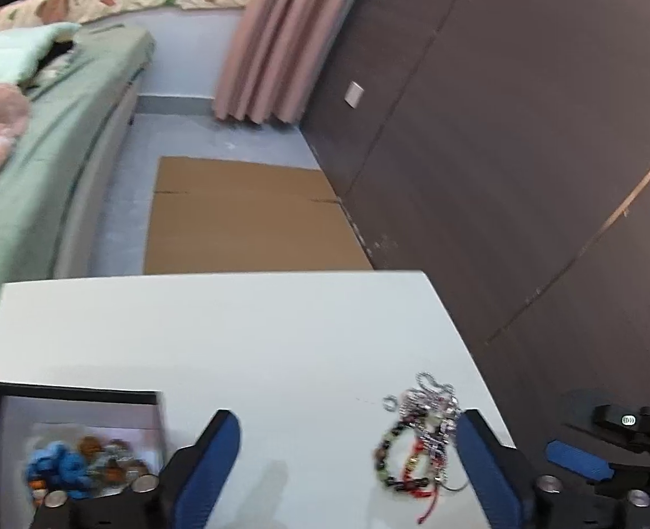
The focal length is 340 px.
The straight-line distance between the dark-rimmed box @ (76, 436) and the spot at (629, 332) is 27.2in.
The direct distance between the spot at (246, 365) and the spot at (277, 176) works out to 44.2in.
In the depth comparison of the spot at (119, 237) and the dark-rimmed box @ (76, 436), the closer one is the dark-rimmed box @ (76, 436).
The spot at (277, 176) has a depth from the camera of 50.1in.
